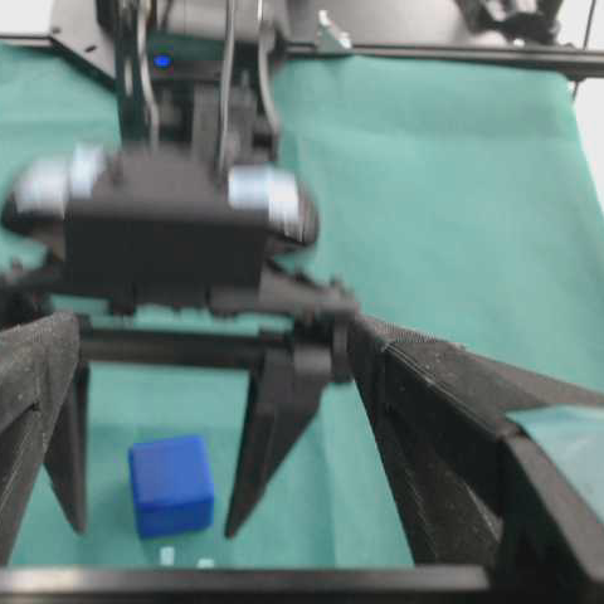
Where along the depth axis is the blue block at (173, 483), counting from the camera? 390 millimeters
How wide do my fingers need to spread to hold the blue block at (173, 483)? 38 millimeters
